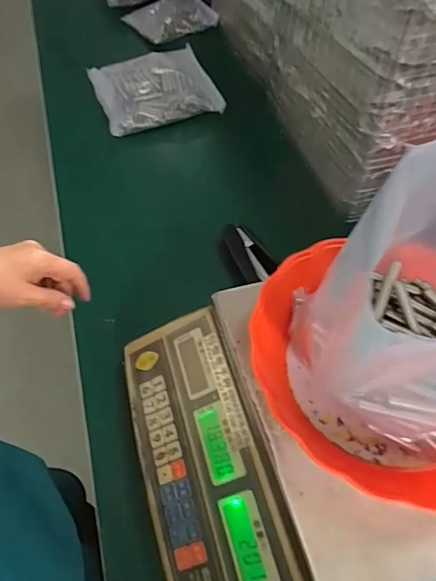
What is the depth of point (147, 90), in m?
0.748
